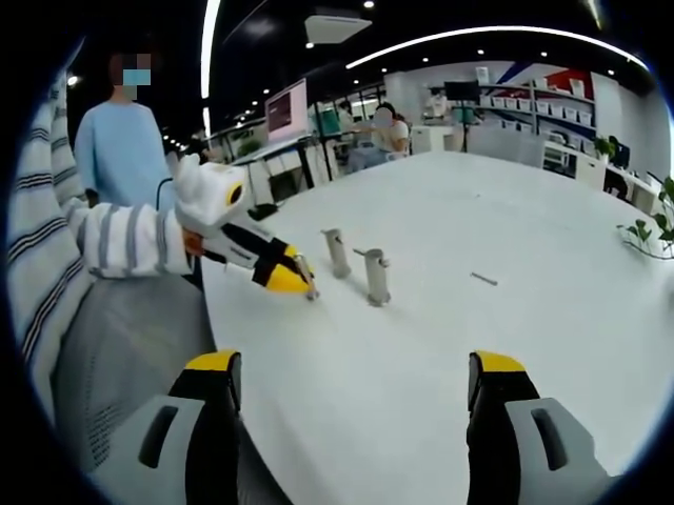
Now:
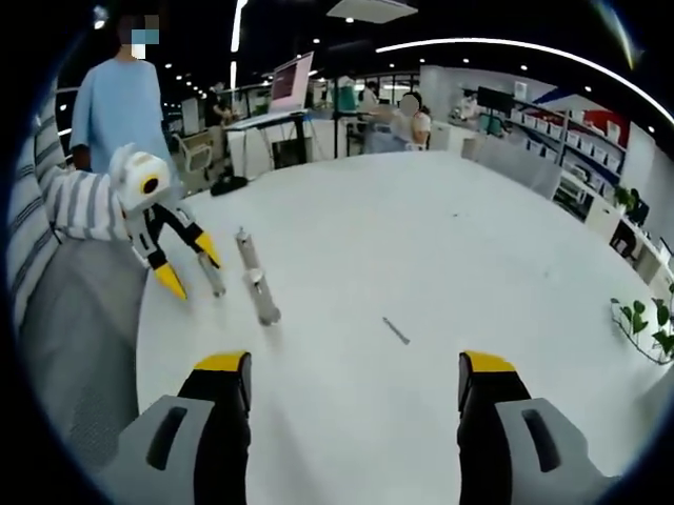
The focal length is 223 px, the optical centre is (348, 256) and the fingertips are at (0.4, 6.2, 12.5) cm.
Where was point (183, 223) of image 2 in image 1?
[265, 238]
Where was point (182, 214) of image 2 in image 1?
[259, 230]
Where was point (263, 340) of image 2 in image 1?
[382, 318]
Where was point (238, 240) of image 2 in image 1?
[329, 238]
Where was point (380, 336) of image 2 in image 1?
[474, 286]
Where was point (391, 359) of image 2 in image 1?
[488, 302]
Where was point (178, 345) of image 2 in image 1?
[292, 349]
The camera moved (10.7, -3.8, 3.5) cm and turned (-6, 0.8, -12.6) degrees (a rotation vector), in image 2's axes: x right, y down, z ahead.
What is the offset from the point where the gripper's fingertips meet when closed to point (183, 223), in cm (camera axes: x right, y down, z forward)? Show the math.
Same point in image 1: (265, 238)
Lens distortion: too large to triangulate
Estimated depth ≈ 22.5 cm
Right of the camera ≈ -20.9 cm
Down from the camera ≈ -4.2 cm
Offset = (right, down, depth) - fingertips = (-20.9, -4.2, 22.5) - (0.4, 6.2, 12.5) = (-21.3, -10.4, 10.0) cm
Between the fingers? no
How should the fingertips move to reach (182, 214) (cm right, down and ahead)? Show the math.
Same point in image 1: (259, 230)
Lens distortion: too large to triangulate
Estimated depth ≈ 22.8 cm
Right of the camera ≈ -21.6 cm
Down from the camera ≈ -5.5 cm
Offset = (right, down, depth) - fingertips = (-21.6, -5.5, 22.8) - (0.4, 6.2, 12.5) = (-22.0, -11.7, 10.3) cm
Between the fingers? no
